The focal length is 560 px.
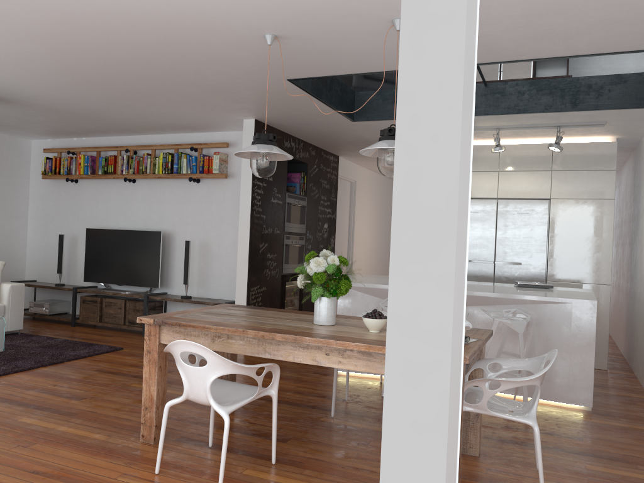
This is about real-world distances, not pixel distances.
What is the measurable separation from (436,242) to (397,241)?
5 cm

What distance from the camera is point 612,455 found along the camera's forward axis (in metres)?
3.41

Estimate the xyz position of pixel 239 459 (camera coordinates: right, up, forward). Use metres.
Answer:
(-0.46, -1.20, 3.08)

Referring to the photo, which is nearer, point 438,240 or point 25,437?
point 438,240

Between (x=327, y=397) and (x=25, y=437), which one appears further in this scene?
(x=327, y=397)

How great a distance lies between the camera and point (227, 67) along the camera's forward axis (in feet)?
13.8

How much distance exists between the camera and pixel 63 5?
3199 millimetres

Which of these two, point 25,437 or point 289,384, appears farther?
point 289,384

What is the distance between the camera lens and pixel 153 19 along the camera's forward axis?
334cm

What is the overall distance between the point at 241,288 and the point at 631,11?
4.29 meters

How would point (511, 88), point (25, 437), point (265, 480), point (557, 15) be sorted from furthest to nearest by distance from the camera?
point (511, 88) > point (25, 437) > point (557, 15) > point (265, 480)

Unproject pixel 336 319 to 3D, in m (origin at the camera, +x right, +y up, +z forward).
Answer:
(0.09, -0.50, 3.56)

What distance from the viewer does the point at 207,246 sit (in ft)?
22.3

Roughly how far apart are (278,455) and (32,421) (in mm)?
1642

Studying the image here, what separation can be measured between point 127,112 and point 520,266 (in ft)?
15.2

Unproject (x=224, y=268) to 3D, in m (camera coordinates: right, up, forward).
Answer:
(-1.17, -0.32, 6.70)

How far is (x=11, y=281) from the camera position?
7.58 m

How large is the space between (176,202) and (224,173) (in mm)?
869

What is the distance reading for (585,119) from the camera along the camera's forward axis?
17.5 feet

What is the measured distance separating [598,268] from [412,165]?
599cm

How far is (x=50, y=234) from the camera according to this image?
7833mm

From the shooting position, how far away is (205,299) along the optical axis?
666cm

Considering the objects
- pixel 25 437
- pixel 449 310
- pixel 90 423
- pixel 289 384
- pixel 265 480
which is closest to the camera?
pixel 449 310
